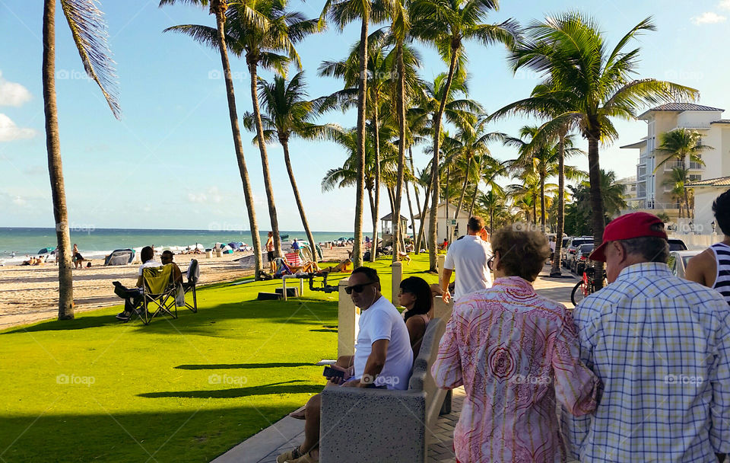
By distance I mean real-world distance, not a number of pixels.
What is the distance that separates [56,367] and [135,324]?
3.47 m

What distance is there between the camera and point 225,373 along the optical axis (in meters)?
7.09

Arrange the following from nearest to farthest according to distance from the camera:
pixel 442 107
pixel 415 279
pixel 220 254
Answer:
1. pixel 415 279
2. pixel 442 107
3. pixel 220 254

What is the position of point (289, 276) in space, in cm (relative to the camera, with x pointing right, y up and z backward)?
(-223, -131, -1562)

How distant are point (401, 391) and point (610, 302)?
1380 mm

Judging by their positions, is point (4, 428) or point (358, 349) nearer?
point (358, 349)

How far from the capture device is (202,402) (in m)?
5.79

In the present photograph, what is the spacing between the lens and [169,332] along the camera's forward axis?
9.95 m

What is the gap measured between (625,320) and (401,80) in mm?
24523

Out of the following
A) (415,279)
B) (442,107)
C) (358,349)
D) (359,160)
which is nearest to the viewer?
(358,349)

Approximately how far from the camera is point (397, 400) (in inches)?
117

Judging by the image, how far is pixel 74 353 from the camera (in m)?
8.25

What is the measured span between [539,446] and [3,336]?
36.6 ft

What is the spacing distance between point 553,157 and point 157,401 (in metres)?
37.9

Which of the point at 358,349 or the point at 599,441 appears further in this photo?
the point at 358,349

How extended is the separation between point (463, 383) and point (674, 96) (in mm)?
15746

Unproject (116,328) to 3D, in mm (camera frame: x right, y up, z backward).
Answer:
(-4895, -1911, -10461)

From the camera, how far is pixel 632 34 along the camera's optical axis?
566 inches

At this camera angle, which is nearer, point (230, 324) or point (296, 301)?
point (230, 324)

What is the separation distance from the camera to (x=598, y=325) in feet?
6.65

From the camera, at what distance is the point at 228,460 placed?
418cm

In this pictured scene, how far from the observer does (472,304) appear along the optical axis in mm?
2266

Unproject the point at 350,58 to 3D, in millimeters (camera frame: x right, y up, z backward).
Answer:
(-792, 9246, -28359)
